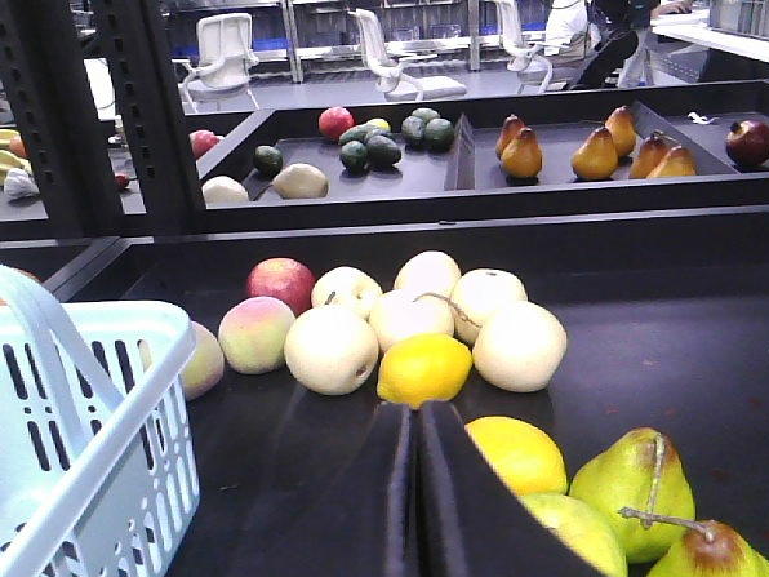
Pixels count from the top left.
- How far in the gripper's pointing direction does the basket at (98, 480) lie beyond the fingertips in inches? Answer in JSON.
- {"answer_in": 6.0}
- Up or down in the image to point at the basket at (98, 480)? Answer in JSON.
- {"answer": "down"}
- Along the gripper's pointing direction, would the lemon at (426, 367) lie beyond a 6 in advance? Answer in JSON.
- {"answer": true}
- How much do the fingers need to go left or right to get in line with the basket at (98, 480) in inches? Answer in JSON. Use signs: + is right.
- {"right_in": -5.7}
